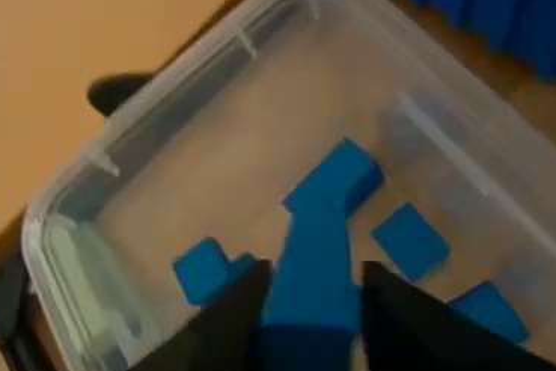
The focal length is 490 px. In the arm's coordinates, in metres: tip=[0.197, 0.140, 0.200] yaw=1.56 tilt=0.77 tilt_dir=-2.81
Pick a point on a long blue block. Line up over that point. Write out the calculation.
Long blue block: at (315, 293)
Where the gripper would land: (321, 283)
Error right in the picture ≈ 0.004 m
Error up in the picture ≈ -0.006 m
Picture right, in the arm's axes = (cos(yaw), sin(yaw)) = (cos(1.56), sin(1.56)) = (0.011, 1.000)
Picture up, in the arm's axes = (-sin(yaw), cos(yaw)) = (-1.000, 0.011)
Move = error right × picture right + error up × picture up = 0.004 × (0.011, 1.000) + (-0.006) × (-1.000, 0.011) = (0.006, 0.004) m
Goal = tip + move = (0.197, 0.140) + (0.006, 0.004) = (0.203, 0.144) m
Length of the move = √(0.006² + 0.004²) = 0.007 m
Lined up to begin with (within 0.02 m)? 0.007 < 0.02, so yes
